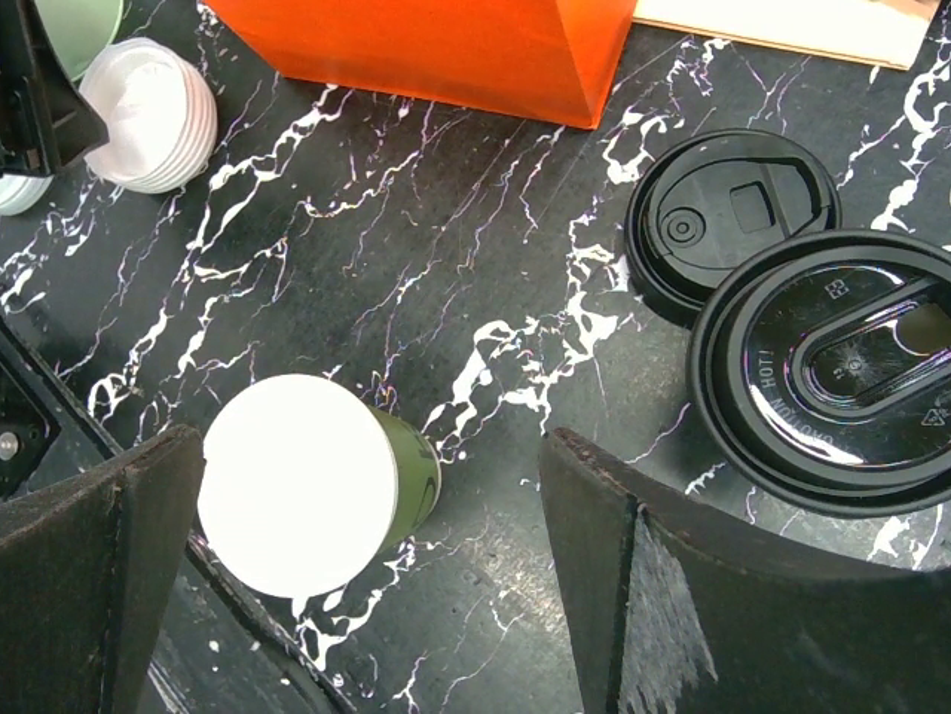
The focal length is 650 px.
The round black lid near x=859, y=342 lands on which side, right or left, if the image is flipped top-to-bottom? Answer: right
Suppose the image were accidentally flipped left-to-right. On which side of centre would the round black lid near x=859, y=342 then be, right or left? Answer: left
